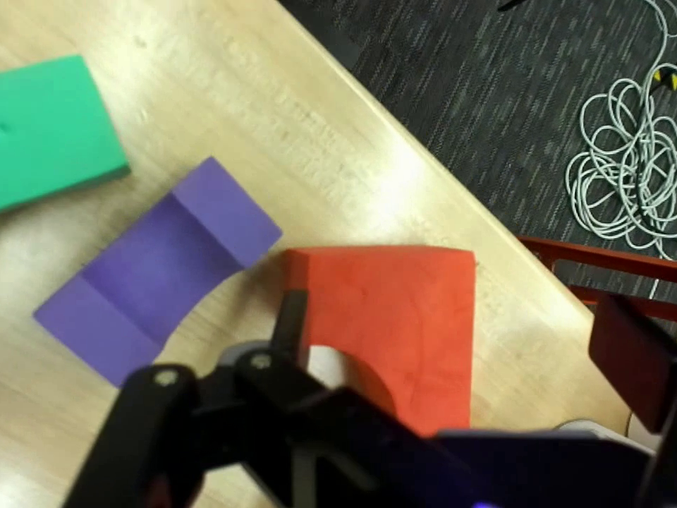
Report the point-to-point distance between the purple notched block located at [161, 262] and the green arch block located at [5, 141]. 5.7 centimetres
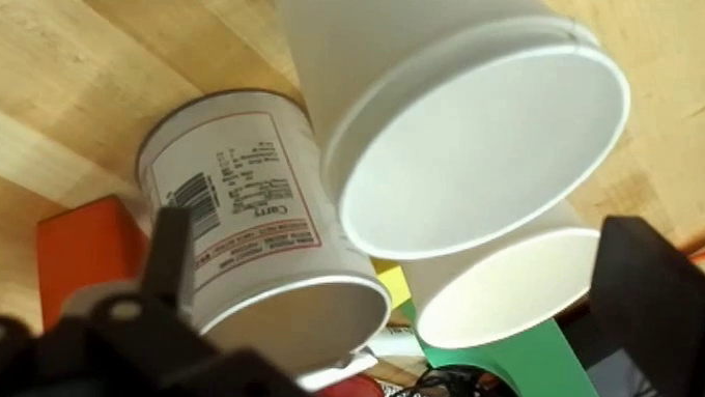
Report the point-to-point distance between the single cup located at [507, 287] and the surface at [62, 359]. 20.6 centimetres
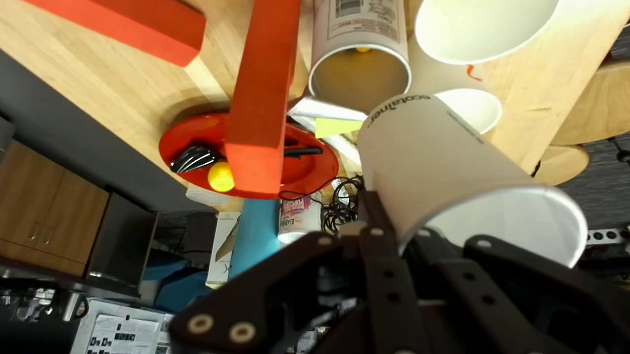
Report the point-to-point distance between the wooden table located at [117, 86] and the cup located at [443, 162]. 41.3 centimetres
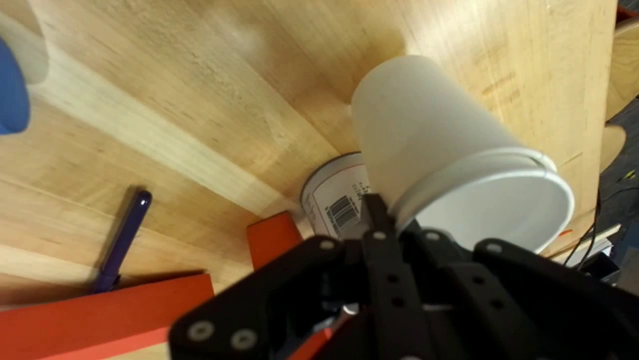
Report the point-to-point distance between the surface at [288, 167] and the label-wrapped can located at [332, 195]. 3.5 centimetres
